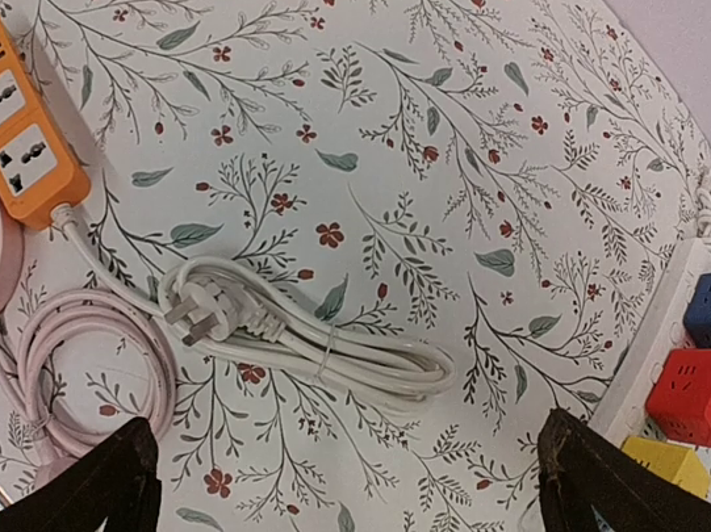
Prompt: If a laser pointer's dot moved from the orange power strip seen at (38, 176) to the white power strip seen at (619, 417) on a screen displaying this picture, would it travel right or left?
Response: right

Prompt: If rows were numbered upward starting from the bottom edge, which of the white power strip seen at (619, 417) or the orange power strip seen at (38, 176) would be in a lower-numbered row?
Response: the white power strip

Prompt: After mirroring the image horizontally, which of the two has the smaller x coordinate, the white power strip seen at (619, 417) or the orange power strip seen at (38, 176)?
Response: the white power strip

